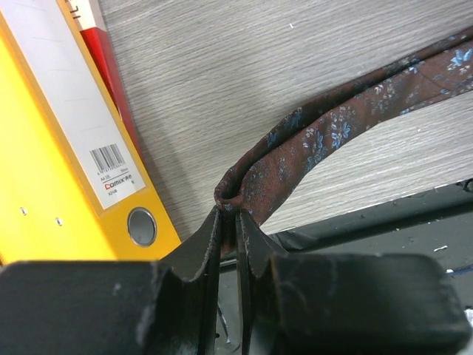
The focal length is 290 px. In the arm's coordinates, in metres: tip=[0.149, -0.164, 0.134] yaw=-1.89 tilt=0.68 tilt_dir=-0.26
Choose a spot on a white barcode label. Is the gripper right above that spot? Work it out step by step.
White barcode label: pixel (107, 157)
Spot straight below the gripper: (231, 206)
Error right in the picture ≈ -0.088 m
Error up in the picture ≈ 0.022 m
Picture right, in the arm's axes = (cos(yaw), sin(yaw)) = (cos(-1.89), sin(-1.89)) = (-0.314, -0.949)
Picture up, in the arm's axes = (-sin(yaw), cos(yaw)) = (0.949, -0.314)
Move = error right × picture right + error up × picture up = -0.088 × (-0.314, -0.949) + 0.022 × (0.949, -0.314) = (0.049, 0.077) m
Target = tip + move = (0.149, -0.164) + (0.049, 0.077) = (0.198, -0.087) m
Length of the move = √(0.049² + 0.077²) = 0.091 m
Lined up (within 0.02 m)? 0.091 ≥ 0.02, so no
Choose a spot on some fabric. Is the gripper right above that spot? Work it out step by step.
Fabric: pixel (434, 74)
Spot straight below the gripper: (231, 206)
Error right in the picture ≈ 0.158 m
Error up in the picture ≈ 0.085 m
Picture right, in the arm's axes = (cos(yaw), sin(yaw)) = (cos(-1.89), sin(-1.89)) = (-0.314, -0.949)
Picture up, in the arm's axes = (-sin(yaw), cos(yaw)) = (0.949, -0.314)
Move = error right × picture right + error up × picture up = 0.158 × (-0.314, -0.949) + 0.085 × (0.949, -0.314) = (0.031, -0.177) m
Target = tip + move = (0.149, -0.164) + (0.031, -0.177) = (0.180, -0.341) m
Length of the move = √(0.031² + (-0.177)²) = 0.180 m
Lined up (within 0.02 m)? 0.180 ≥ 0.02, so no
